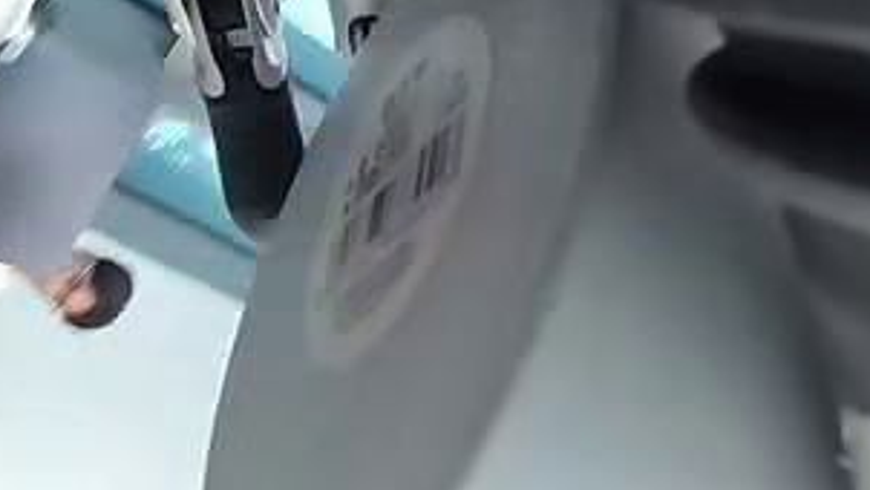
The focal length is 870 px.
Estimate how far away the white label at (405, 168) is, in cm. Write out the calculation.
Actual span ≈ 4.2 cm
Edge pixels: (335, 363), (461, 16)
Span in pixels = √((461 − 335)² + (363 − 16)²) = 369 px
Depth = focal length × actual span / span in pixels = 870 × 4.2 / 369 = 9.9 cm
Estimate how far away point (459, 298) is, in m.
0.08
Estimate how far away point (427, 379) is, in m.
0.08
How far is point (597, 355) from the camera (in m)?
0.07
